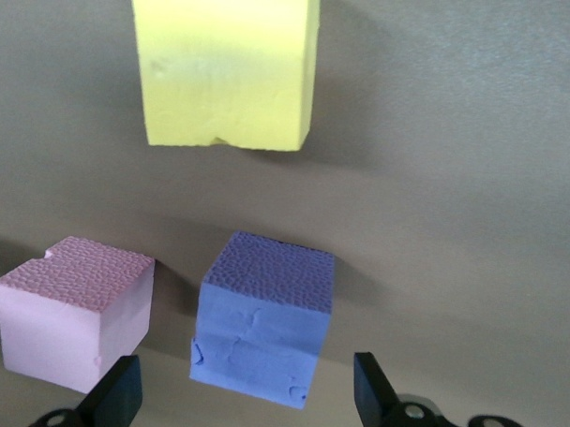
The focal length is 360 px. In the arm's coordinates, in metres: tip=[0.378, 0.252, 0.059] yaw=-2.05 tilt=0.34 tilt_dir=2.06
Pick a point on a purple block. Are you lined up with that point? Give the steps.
Purple block: at (266, 287)
Going straight down, the gripper lands at: (251, 348)
Error right in the image: about 0.006 m
Error up in the image: about 0.028 m
Image right, in the arm's axes = (cos(yaw), sin(yaw)) = (cos(-2.05), sin(-2.05)) = (-0.461, -0.887)
Image up, in the arm's axes = (-sin(yaw), cos(yaw)) = (0.887, -0.461)
Move = error right * image right + error up * image up = 0.006 * (-0.461, -0.887) + 0.028 * (0.887, -0.461) = (0.022, -0.018) m
Target = tip + move = (0.378, 0.252) + (0.022, -0.018) = (0.400, 0.234) m
Length of the move = sqrt(0.022^2 + (-0.018)^2) = 0.028 m
Lined up (within 0.02 m)? 0.028 >= 0.02, so no
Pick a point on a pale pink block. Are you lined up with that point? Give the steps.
Pale pink block: at (75, 306)
Going straight down, the gripper lands at: (251, 348)
Error right in the image: about -0.089 m
Error up in the image: about 0.013 m
Image right, in the arm's axes = (cos(yaw), sin(yaw)) = (cos(-2.05), sin(-2.05)) = (-0.461, -0.887)
Image up, in the arm's axes = (-sin(yaw), cos(yaw)) = (0.887, -0.461)
Move = error right * image right + error up * image up = -0.089 * (-0.461, -0.887) + 0.013 * (0.887, -0.461) = (0.053, 0.073) m
Target = tip + move = (0.378, 0.252) + (0.053, 0.073) = (0.431, 0.325) m
Length of the move = sqrt(0.053^2 + 0.073^2) = 0.090 m
Lined up (within 0.02 m)? 0.090 >= 0.02, so no
